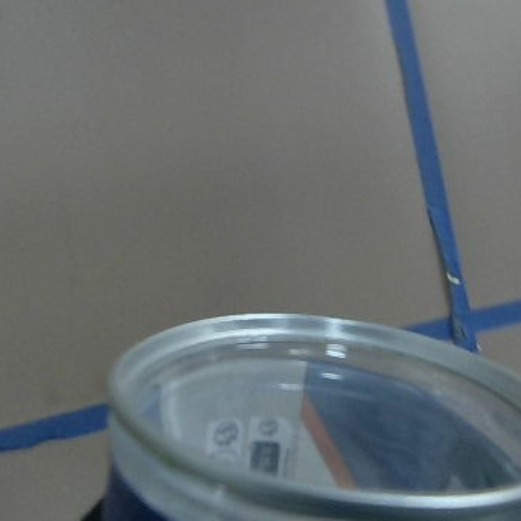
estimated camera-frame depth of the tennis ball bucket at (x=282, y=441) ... 173 mm.
